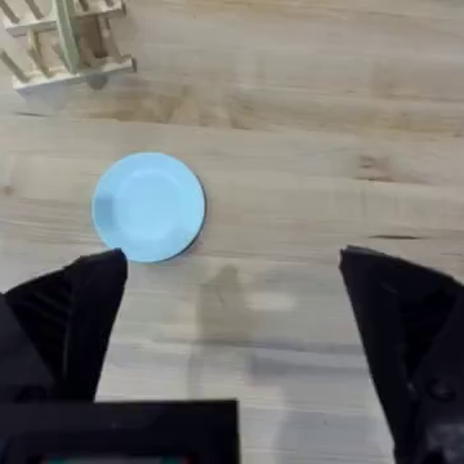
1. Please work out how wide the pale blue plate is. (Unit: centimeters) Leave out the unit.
11.7
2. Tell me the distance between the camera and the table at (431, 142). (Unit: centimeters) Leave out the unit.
49.9
